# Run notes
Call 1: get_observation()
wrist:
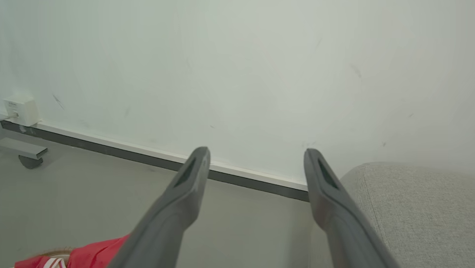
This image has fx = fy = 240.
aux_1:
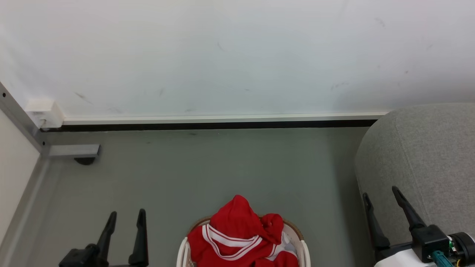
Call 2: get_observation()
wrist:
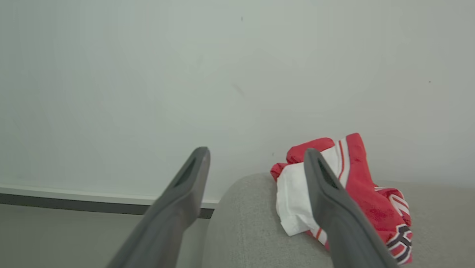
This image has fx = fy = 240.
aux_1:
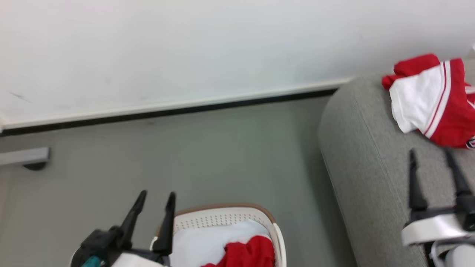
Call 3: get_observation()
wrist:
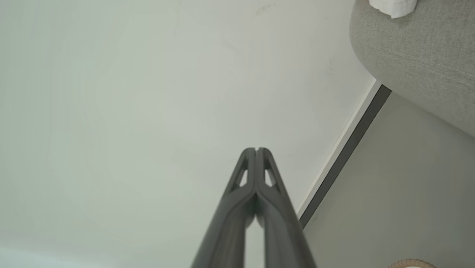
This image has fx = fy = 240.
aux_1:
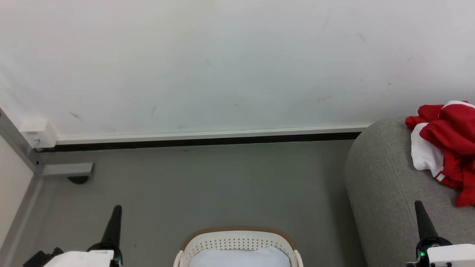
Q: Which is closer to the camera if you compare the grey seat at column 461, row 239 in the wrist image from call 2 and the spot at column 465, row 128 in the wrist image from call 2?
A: The grey seat at column 461, row 239 in the wrist image from call 2.
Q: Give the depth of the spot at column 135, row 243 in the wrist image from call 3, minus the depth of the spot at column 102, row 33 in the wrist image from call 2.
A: 36.8 cm.
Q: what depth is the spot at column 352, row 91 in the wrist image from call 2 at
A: 63.4 cm.
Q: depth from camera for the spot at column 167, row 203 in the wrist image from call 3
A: 83.1 cm.
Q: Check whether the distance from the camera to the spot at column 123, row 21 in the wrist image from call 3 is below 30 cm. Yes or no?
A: No.
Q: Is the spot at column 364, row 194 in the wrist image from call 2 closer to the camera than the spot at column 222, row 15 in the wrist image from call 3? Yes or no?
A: Yes.
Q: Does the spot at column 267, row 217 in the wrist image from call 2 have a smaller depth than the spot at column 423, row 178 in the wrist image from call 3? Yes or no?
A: Yes.
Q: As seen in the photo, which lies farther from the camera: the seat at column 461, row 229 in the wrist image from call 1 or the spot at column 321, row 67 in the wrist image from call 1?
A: The spot at column 321, row 67 in the wrist image from call 1.
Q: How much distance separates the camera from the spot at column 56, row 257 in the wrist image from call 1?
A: 41.5 cm.
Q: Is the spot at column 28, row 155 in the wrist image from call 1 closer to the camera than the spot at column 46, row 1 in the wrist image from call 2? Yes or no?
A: No.
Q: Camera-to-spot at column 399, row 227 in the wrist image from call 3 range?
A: 52.9 cm.
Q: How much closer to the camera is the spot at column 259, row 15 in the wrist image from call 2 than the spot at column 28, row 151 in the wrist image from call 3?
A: 16.6 cm.
